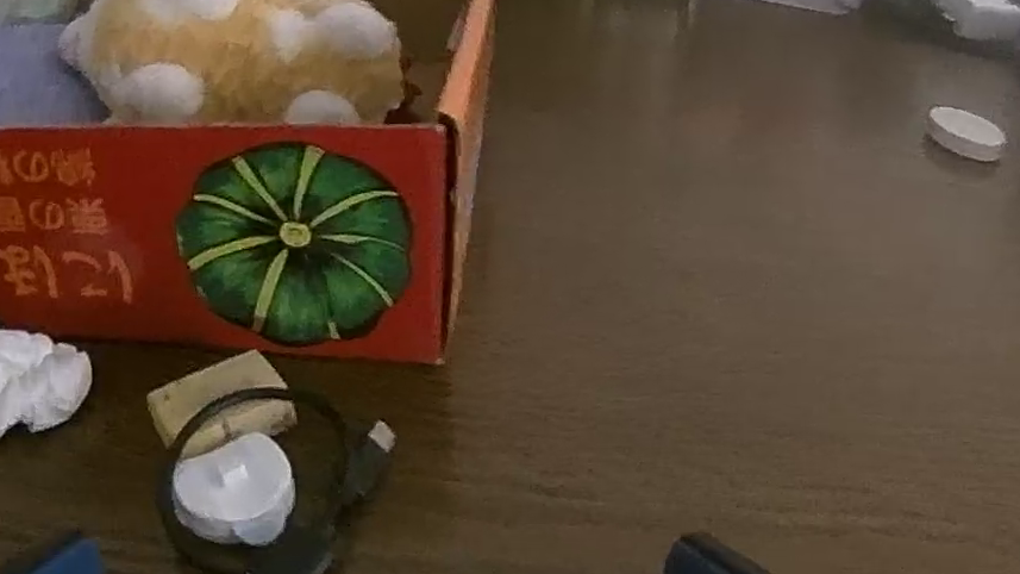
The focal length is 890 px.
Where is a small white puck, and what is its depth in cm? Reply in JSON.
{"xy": [235, 486], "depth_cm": 19.5}
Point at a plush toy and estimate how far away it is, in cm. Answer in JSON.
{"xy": [244, 43], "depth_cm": 25.9}
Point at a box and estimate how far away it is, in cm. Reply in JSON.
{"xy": [30, 257], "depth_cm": 23.2}
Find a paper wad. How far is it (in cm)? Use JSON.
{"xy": [14, 385], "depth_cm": 21.4}
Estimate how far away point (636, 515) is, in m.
0.198
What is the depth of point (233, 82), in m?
0.262
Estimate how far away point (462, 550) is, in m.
0.193
